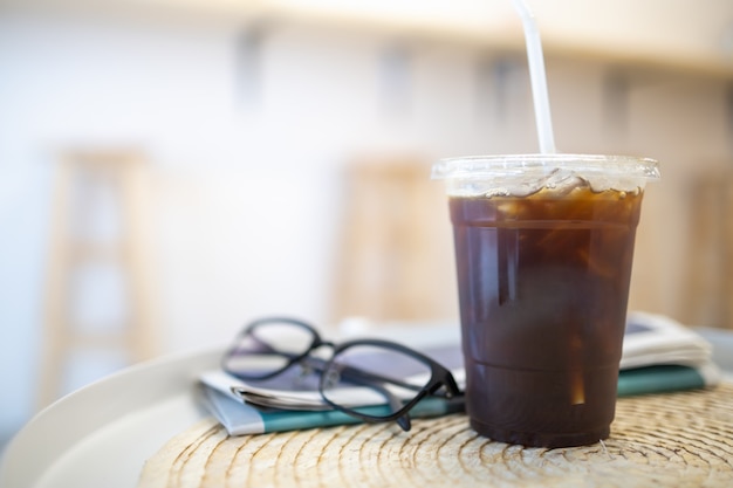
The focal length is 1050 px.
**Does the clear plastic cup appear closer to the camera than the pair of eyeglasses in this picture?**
yes

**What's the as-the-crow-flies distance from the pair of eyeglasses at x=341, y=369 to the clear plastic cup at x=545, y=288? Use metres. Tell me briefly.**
Best guess: 0.128 metres.

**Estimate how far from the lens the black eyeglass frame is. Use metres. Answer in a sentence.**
It's about 0.516 metres away.

